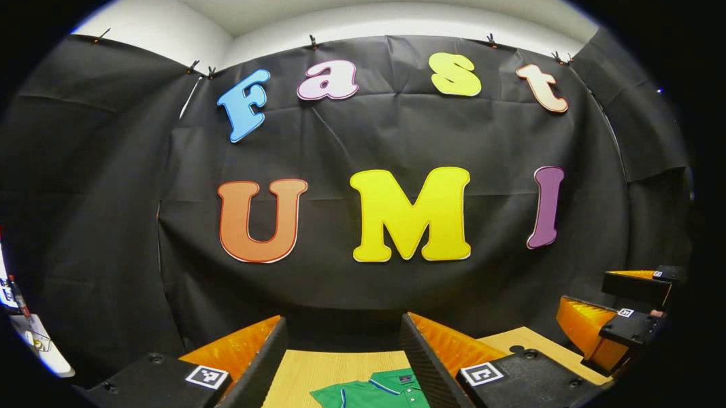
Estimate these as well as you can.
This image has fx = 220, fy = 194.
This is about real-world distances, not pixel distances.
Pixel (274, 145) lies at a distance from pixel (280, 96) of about two hundred seventeen millimetres.
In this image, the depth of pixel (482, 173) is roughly five hundred eighty millimetres.
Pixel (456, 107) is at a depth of six hundred seven millimetres.
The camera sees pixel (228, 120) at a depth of six hundred six millimetres.
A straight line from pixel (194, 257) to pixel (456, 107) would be one thousand seven millimetres long.
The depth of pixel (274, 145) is six hundred seven millimetres.
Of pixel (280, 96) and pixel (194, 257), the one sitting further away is pixel (280, 96).
